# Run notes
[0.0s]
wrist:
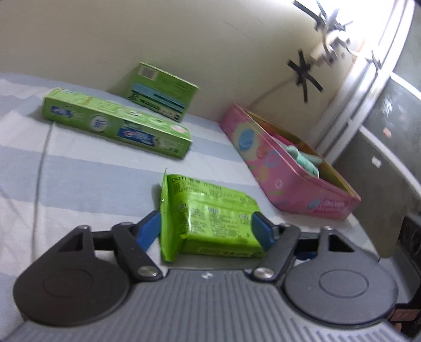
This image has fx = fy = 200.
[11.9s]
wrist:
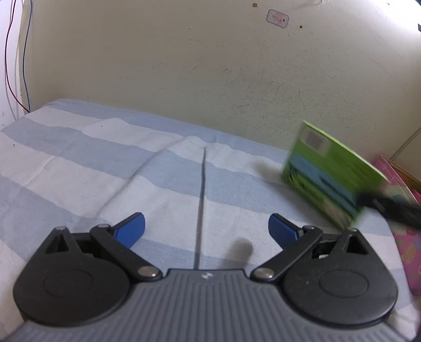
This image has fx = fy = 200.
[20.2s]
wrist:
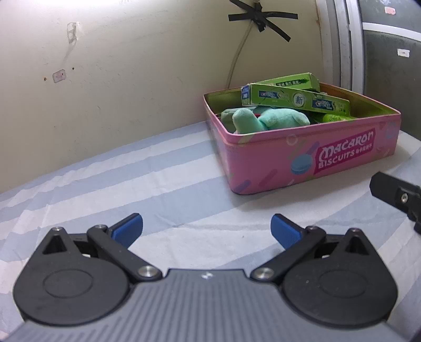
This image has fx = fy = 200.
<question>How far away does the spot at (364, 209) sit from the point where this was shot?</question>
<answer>0.152 m</answer>
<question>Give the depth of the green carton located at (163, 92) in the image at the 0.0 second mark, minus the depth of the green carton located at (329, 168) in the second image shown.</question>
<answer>0.150 m</answer>
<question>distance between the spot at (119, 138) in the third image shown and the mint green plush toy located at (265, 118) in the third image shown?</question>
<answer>0.329 m</answer>
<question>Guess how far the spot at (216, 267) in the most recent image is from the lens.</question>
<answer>0.145 m</answer>
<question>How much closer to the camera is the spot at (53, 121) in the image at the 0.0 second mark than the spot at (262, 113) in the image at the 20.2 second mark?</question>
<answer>0.066 m</answer>
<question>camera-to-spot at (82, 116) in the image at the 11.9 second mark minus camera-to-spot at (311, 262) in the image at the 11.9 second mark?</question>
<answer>0.204 m</answer>
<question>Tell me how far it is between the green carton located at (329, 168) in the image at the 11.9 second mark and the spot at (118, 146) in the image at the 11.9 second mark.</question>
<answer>0.246 m</answer>
